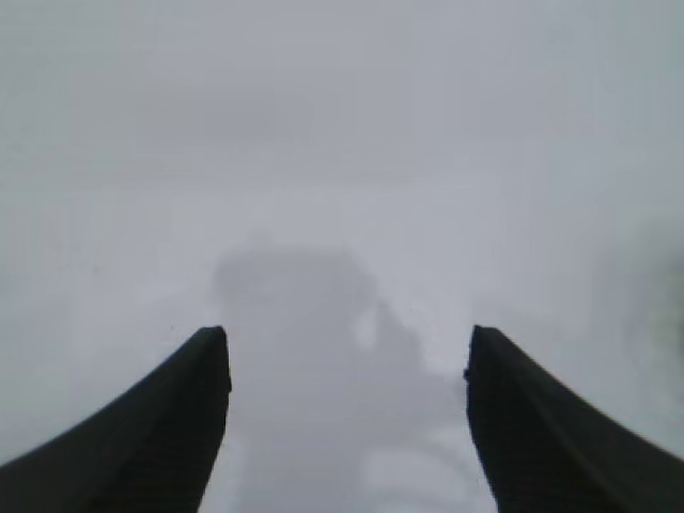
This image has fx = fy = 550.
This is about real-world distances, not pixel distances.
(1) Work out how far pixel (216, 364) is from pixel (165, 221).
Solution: 10 in
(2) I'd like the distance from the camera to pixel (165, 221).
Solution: 14 in
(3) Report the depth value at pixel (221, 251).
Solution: 14 in
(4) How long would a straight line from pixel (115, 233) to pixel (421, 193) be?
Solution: 8 in
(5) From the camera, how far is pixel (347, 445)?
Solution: 13 in
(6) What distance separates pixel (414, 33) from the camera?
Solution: 14 in
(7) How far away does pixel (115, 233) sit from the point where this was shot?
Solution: 14 in
